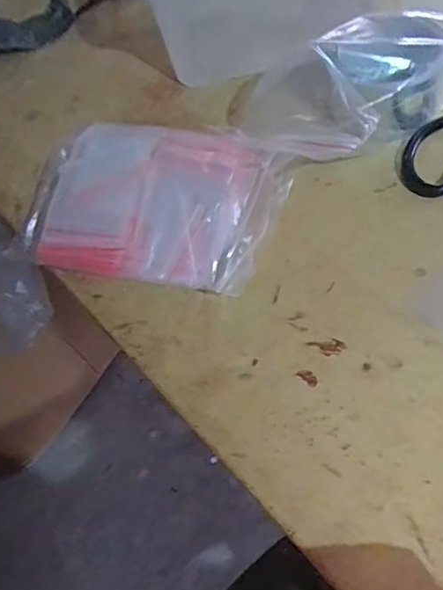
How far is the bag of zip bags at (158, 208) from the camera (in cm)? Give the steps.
Edges: (38, 184), (274, 220)
Real span ≈ 18.2 cm
Span in pixels = √((274 − 38)² + (220 − 184)²) = 239 px
Focal length ≈ 560 px
Distance = focal length × real span ÷ span in pixels = 560 × 18.2 ÷ 239 = 42.6 cm
